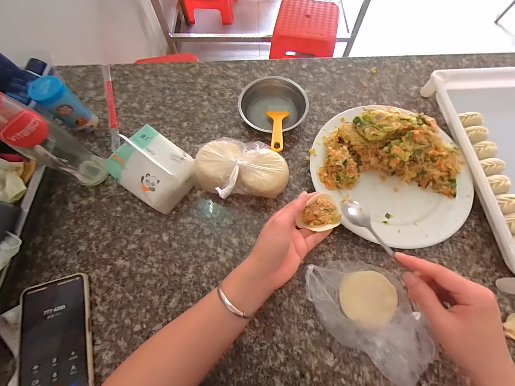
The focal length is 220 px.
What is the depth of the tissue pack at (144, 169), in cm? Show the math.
Edge pixels: (119, 134), (191, 188)
True span across the line of sight ≈ 14.3 cm
Span in the image = sqrt((191 - 119)^2 + (188 - 134)^2) = 90 px
Distance from the camera = focal length * true span / span in the image = 220 * 14.3 / 90 = 35.0 cm
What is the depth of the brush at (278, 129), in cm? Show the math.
Edge pixels: (278, 111), (277, 152)
True span across the line of sight ≈ 7.1 cm
Span in the image = sqrt((278 - 277)^2 + (152 - 111)^2) = 41 px
Distance from the camera = focal length * true span / span in the image = 220 * 7.1 / 41 = 38.1 cm
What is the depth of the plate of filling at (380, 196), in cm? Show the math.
Edge pixels: (326, 122), (459, 229)
True span across the line of sight ≈ 25.4 cm
Span in the image = sqrt((459 - 326)^2 + (229 - 122)^2) = 171 px
Distance from the camera = focal length * true span / span in the image = 220 * 25.4 / 171 = 32.7 cm
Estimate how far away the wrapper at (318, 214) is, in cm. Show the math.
Edge pixels: (296, 218), (341, 218)
True span across the line of sight ≈ 6.5 cm
Span in the image = 341 - 296 = 45 px
Distance from the camera = focal length * true span / span in the image = 220 * 6.5 / 45 = 31.8 cm
